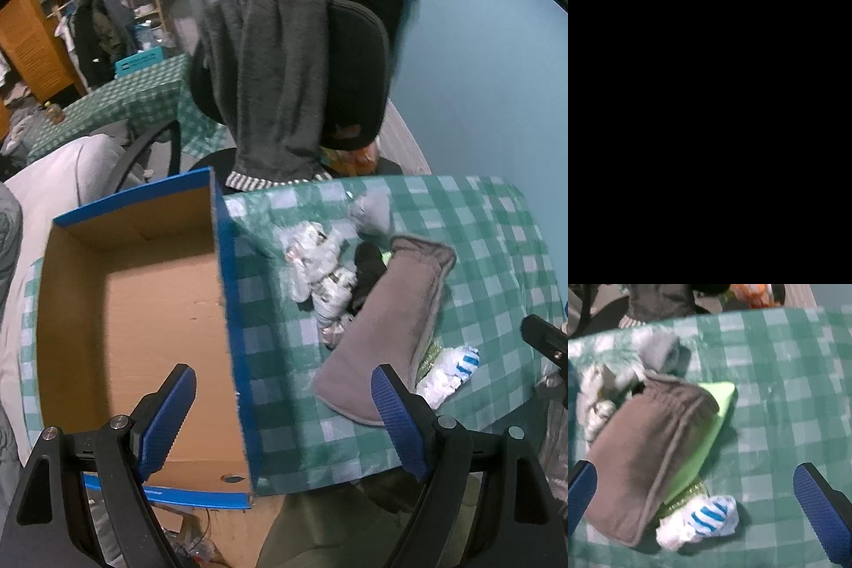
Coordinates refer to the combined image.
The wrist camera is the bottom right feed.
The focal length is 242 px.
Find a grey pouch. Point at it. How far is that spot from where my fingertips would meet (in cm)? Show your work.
Where the fingertips would meet: pixel (696, 464), depth ≈ 12.9 cm
Grey pouch: pixel (646, 453), depth ≈ 23.3 cm
Ahead = object depth - fingertip depth = 23.3 - 12.9 = 10.4 cm
Right of the fingertips ≈ -4.9 cm
Down from the fingertips ≈ 1.8 cm
Total distance = √(ahead² + right² + down²) = √(10.4² + (-4.9)² + 1.8²) = 11.6 cm
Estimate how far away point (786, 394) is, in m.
0.296
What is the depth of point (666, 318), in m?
0.627
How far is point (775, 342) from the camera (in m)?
0.325
